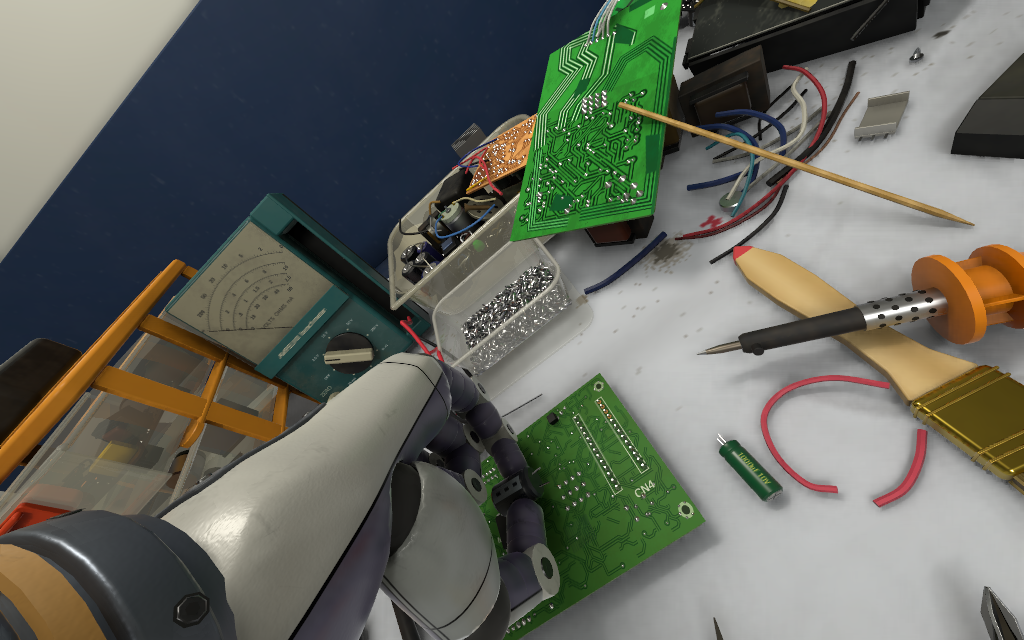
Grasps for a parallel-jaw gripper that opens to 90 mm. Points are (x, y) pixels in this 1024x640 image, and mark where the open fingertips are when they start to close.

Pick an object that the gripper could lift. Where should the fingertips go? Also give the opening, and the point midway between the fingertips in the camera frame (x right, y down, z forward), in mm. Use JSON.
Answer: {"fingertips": [[881, 120], [894, 89]], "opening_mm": 24, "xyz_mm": [207, -119, 198]}

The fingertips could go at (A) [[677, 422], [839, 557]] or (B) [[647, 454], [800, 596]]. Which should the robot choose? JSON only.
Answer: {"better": "A", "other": "misses"}

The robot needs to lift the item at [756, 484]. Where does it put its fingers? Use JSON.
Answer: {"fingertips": [[717, 494], [784, 448]]}

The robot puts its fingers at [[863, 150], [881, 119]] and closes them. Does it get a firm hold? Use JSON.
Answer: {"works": true}

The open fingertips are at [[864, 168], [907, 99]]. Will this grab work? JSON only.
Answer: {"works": false, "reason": "blocked"}

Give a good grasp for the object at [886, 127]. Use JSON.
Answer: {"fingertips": [[865, 151], [879, 118]]}

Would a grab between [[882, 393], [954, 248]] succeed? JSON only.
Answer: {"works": false, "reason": "slips"}

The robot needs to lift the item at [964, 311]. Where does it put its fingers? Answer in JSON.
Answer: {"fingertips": [[807, 314], [826, 380]]}

